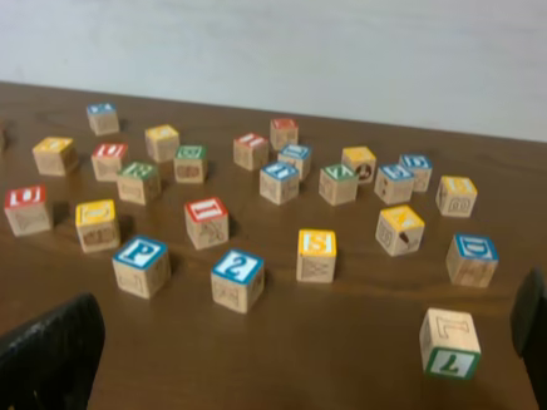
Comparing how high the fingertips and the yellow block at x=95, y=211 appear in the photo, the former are lower.
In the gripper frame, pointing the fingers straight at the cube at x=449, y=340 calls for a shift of 91 millimetres right and 126 millimetres down.
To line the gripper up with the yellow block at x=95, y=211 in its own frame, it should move 177 millimetres left and 93 millimetres down.
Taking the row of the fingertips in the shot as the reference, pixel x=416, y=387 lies below it.
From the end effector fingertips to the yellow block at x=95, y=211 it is 303 millimetres.
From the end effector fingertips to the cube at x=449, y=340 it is 197 millimetres.
